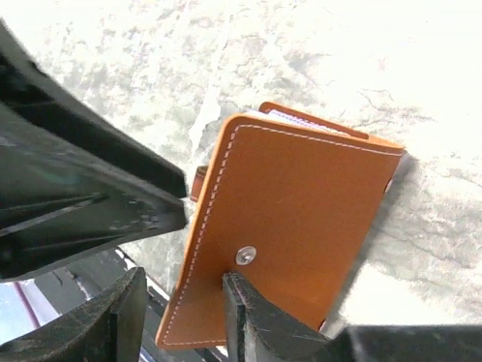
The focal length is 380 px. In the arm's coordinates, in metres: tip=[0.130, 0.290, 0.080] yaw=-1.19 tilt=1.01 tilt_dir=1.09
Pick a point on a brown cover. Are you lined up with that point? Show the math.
Brown cover: at (293, 193)
Where the gripper would land if lowered straight down: (190, 272)
Gap right in the picture ≈ 0.033 m
Gap up in the picture ≈ 0.032 m
Picture right, in the arm's axes = (cos(yaw), sin(yaw)) = (cos(-1.19), sin(-1.19)) = (0.372, -0.928)
Picture up, in the arm's axes = (-sin(yaw), cos(yaw)) = (0.928, 0.372)
Move = gap right × picture right + gap up × picture up = 0.033 × (0.372, -0.928) + 0.032 × (0.928, 0.372) = (0.042, -0.019) m
New position = tip + move = (0.130, 0.290) + (0.042, -0.019) = (0.172, 0.271) m
Distance to move = √(0.042² + (-0.019)²) = 0.046 m
Lined up (within 0.02 m)? 0.046 ≥ 0.02, so no
